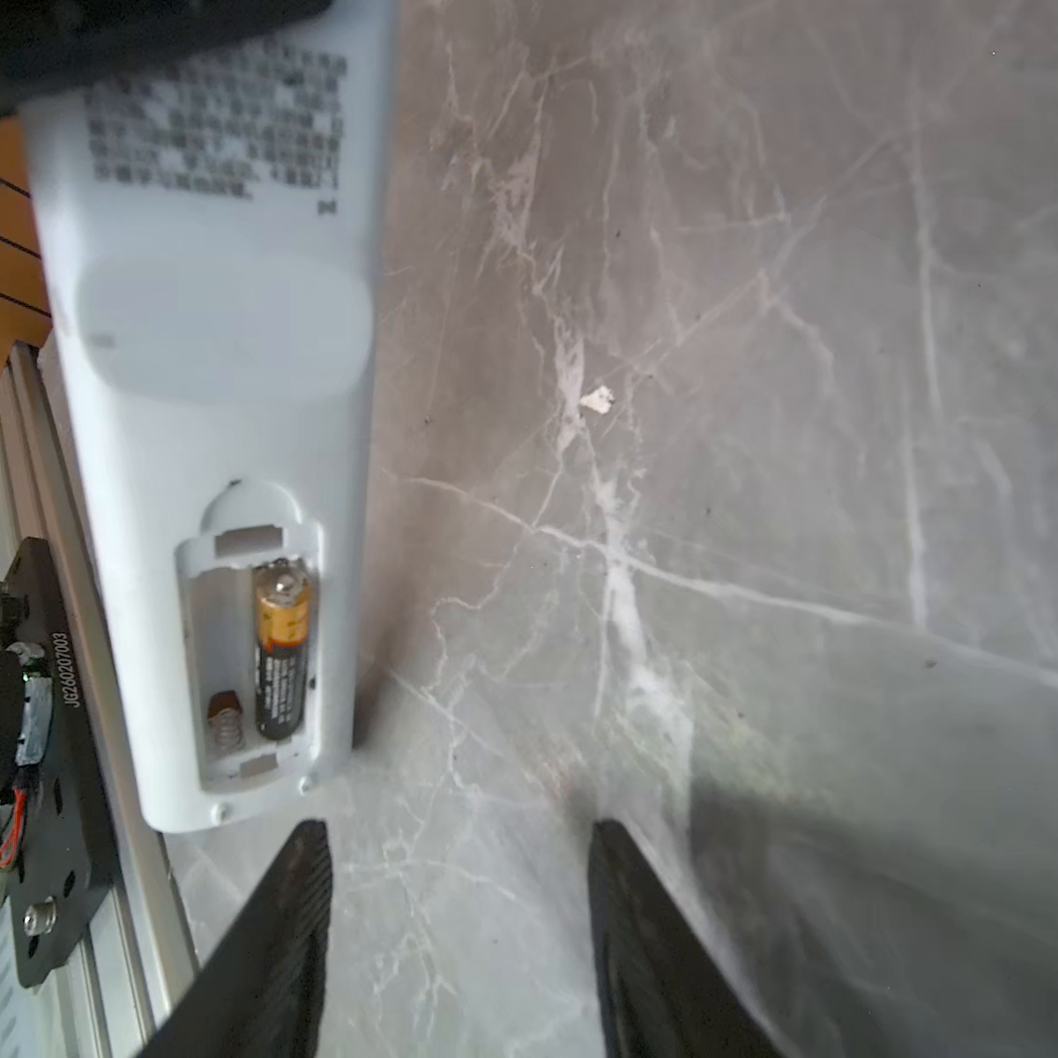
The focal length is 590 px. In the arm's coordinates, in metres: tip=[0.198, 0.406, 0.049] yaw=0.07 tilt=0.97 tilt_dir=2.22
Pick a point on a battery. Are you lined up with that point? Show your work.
Battery: pixel (279, 582)
Spot straight below the gripper: (566, 818)
Offset right in the image ~ -0.032 m
Offset up in the image ~ 0.042 m
Image right, in the arm's axes = (cos(yaw), sin(yaw)) = (cos(0.07), sin(0.07)) = (0.998, 0.070)
Image up, in the arm's axes = (-sin(yaw), cos(yaw)) = (-0.070, 0.998)
Move = offset right * image right + offset up * image up = -0.032 * (0.998, 0.070) + 0.042 * (-0.070, 0.998) = (-0.035, 0.040) m
Goal = tip + move = (0.198, 0.406) + (-0.035, 0.040) = (0.163, 0.446) m
Length of the move = sqrt((-0.035)**2 + 0.040**2) = 0.053 m
Lined up (within 0.02 m)? 0.053 >= 0.02, so no
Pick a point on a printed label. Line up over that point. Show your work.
Printed label: pixel (227, 122)
Spot straight below the gripper: (566, 818)
Offset right in the image ~ 0.004 m
Offset up in the image ~ 0.089 m
Image right, in the arm's axes = (cos(yaw), sin(yaw)) = (cos(0.07), sin(0.07)) = (0.998, 0.070)
Image up, in the arm's axes = (-sin(yaw), cos(yaw)) = (-0.070, 0.998)
Move = offset right * image right + offset up * image up = 0.004 * (0.998, 0.070) + 0.089 * (-0.070, 0.998) = (-0.002, 0.089) m
Goal = tip + move = (0.198, 0.406) + (-0.002, 0.089) = (0.196, 0.495) m
Length of the move = sqrt((-0.002)**2 + 0.089**2) = 0.089 m
Lined up to begin with (within 0.02 m)? 0.089 >= 0.02, so no
